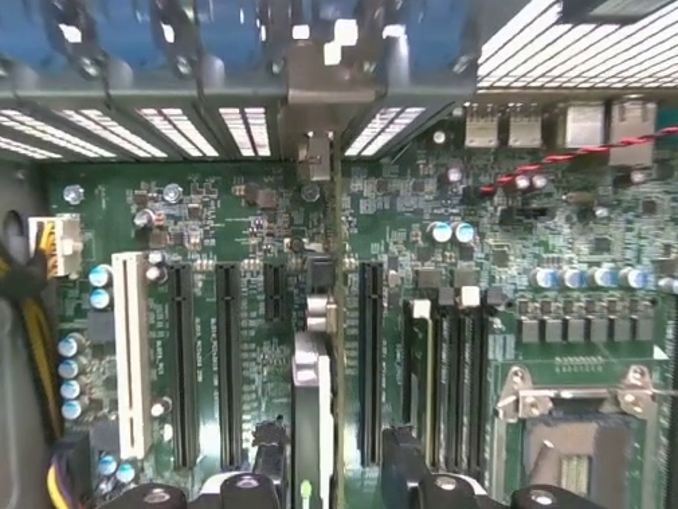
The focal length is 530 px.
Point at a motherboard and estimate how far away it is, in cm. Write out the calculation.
Position in the image: (494, 301)
Edge pixels: (59, 371), (674, 326)
Apparent span = √((674 − 59)² + (371 − 326)²) = 617 px
True span ≈ 27.3 cm
Distance = focal length × true span / apparent span = 530 × 27.3 / 617 = 23.5 cm
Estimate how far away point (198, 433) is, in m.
0.234
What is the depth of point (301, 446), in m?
0.166
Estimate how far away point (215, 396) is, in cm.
23.3
